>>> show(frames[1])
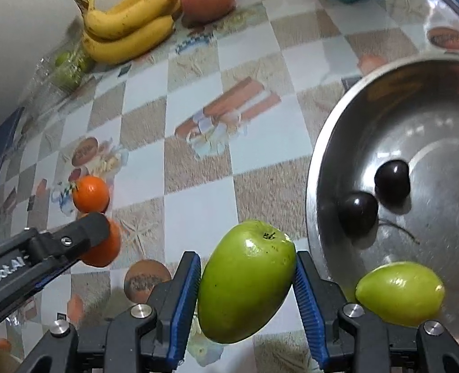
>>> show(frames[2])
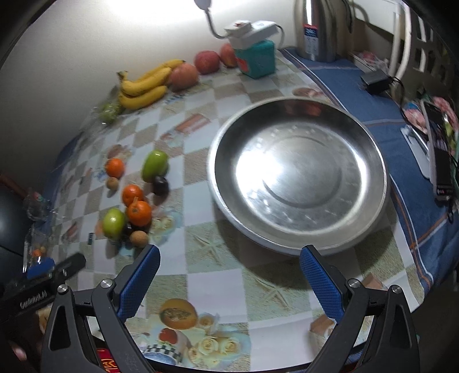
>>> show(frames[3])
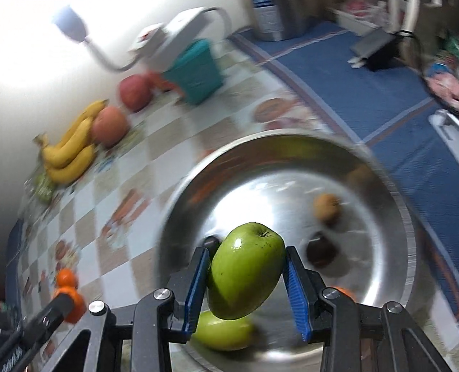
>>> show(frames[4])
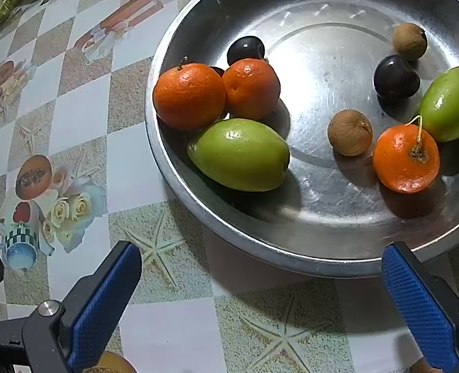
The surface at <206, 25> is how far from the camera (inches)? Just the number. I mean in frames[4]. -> 7.8
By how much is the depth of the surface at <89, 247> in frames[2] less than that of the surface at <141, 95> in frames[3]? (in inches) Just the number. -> 5.0
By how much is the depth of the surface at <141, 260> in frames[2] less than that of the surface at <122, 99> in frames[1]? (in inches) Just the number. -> 9.5
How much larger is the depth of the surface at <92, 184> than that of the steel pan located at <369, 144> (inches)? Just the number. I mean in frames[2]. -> 6.0
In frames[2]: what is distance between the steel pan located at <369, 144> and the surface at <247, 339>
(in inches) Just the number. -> 11.2
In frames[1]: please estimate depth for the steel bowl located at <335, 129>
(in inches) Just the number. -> 6.6
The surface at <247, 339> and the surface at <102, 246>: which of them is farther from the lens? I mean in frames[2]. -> surface at <102, 246>
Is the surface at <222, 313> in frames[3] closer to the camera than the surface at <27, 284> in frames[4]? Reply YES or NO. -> YES
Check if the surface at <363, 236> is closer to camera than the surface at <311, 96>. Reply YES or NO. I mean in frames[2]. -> YES
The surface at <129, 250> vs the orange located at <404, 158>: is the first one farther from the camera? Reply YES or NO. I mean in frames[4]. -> NO
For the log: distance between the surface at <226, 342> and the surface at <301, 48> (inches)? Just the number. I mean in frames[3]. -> 16.7
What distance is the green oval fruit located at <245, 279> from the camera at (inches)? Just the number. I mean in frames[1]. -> 3.9
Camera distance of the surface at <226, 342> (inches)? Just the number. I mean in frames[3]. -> 5.5
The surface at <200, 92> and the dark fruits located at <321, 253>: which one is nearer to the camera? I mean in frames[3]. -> dark fruits located at <321, 253>
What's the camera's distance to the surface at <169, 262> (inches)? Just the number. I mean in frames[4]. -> 7.0
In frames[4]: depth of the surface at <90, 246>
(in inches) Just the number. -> 7.7
